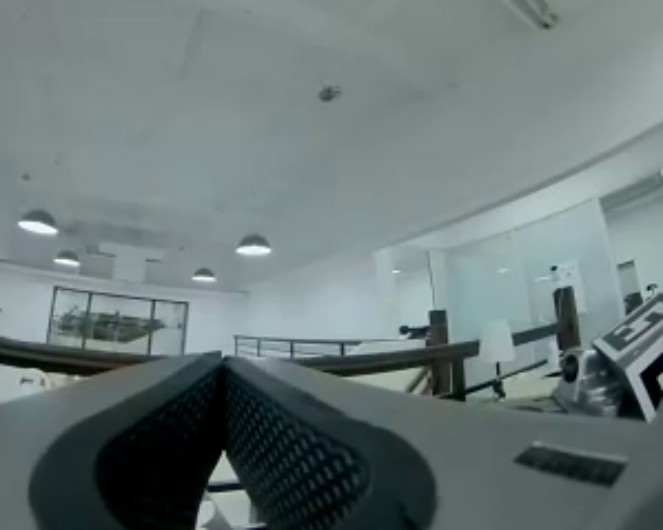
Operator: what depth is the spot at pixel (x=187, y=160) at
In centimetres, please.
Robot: Roughly 420.6 cm.
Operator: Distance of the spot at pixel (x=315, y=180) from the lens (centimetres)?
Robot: Roughly 526.7 cm.
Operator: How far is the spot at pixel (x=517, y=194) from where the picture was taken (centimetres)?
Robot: Roughly 313.0 cm.
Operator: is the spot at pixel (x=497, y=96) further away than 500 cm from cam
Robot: No.
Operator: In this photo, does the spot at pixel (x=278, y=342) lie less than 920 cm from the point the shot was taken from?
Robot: Yes.
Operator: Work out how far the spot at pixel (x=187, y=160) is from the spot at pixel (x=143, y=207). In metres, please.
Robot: Roughly 1.840 m.
